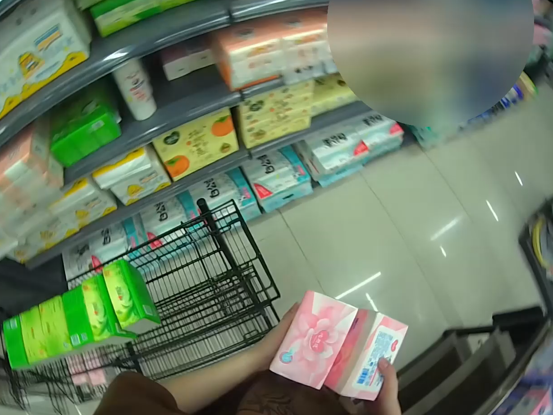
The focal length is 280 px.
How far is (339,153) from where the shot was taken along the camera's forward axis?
1487 mm

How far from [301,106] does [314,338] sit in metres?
0.890

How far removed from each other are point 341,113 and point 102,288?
4.614ft

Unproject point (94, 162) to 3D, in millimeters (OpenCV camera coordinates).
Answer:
(-580, -143, 740)

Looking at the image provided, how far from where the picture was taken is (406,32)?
4.901ft

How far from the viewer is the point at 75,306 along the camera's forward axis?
1.691 ft

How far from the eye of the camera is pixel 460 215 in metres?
2.033

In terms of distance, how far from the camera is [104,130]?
25.98 inches

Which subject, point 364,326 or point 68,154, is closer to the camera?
point 364,326

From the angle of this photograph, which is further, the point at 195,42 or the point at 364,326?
the point at 195,42

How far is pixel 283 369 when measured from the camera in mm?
358

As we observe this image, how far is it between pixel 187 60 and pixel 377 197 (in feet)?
5.026

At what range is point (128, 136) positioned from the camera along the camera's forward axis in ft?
2.465

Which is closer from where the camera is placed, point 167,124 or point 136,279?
point 136,279

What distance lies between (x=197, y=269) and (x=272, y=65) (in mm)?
708

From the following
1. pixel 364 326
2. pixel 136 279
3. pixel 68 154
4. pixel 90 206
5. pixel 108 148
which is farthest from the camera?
pixel 90 206

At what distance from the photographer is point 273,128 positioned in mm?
1088

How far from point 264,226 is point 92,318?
112.3 cm

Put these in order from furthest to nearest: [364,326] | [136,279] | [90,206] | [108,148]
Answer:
[90,206] > [108,148] > [136,279] > [364,326]

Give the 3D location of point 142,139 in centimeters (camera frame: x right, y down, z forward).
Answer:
(-41.7, -21.1, 77.3)

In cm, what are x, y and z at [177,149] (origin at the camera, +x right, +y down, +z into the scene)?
(-35.1, -20.8, 92.9)

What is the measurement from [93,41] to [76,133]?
262 millimetres

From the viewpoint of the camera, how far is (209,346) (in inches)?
44.01
